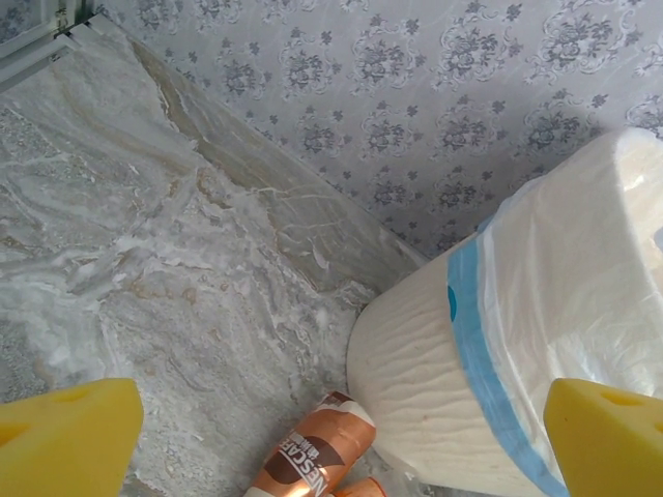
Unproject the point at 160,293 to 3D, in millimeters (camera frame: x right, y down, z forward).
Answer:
(-158, 40, 363)

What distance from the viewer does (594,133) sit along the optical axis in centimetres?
39.4

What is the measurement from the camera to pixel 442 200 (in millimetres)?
515

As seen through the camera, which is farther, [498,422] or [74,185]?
[74,185]

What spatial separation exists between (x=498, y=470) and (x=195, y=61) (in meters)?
0.51

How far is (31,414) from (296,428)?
29.6 centimetres

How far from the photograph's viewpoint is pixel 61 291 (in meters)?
0.32

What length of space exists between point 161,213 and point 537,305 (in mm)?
335

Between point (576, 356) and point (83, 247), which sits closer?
point (576, 356)

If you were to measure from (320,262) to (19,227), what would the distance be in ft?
0.93

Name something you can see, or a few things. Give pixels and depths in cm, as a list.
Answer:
- bin (435,382): 31.4 cm

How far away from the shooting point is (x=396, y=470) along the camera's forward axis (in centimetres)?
40.9

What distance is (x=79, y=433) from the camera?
0.07m

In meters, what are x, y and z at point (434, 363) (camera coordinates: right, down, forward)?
(0.076, 0.089, 0.315)

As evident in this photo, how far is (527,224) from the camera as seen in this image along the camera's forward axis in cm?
26.4

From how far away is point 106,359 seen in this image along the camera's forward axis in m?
0.32

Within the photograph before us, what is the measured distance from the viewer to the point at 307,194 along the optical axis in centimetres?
50.5

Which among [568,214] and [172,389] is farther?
[172,389]
